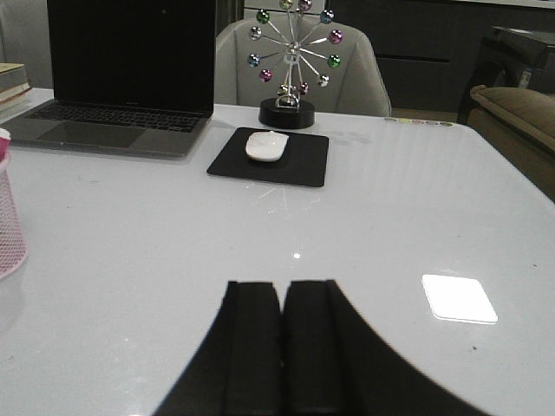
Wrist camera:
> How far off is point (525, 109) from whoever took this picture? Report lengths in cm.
136.3 centimeters
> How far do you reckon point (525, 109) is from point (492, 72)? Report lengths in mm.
674 millimeters
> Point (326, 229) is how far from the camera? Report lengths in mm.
485 millimeters
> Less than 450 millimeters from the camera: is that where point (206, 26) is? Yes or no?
No
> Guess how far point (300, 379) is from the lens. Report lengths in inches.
3.2 inches
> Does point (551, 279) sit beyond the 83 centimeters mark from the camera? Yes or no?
No
